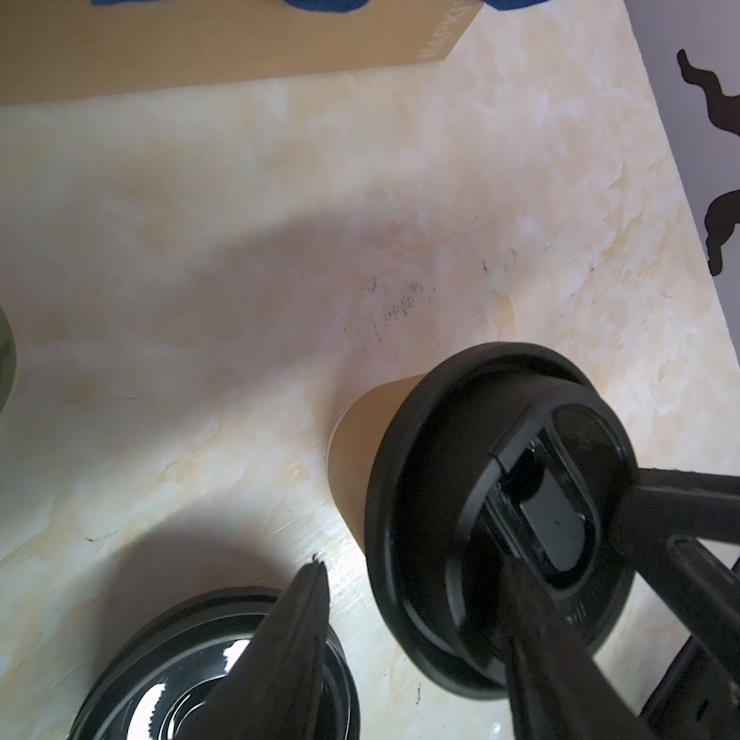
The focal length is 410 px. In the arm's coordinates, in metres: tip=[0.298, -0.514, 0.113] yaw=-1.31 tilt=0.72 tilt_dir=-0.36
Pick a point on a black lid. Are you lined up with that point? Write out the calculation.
Black lid: pixel (502, 464)
Where the gripper would land if lowered vertically: (389, 573)
Offset right in the image ≈ 0.021 m
Offset up in the image ≈ 0.027 m
Image right, in the arm's axes = (cos(yaw), sin(yaw)) = (cos(-1.31), sin(-1.31)) = (0.258, -0.966)
Image up, in the arm's axes = (-sin(yaw), cos(yaw)) = (0.966, 0.258)
Move = offset right × image right + offset up × image up = 0.021 × (0.258, -0.966) + 0.027 × (0.966, 0.258) = (0.032, -0.013) m
New position = tip + move = (0.298, -0.514) + (0.032, -0.013) = (0.330, -0.527) m
Distance to move = √(0.032² + (-0.013)²) = 0.035 m
Lined up (within 0.02 m)? 0.035 ≥ 0.02, so no
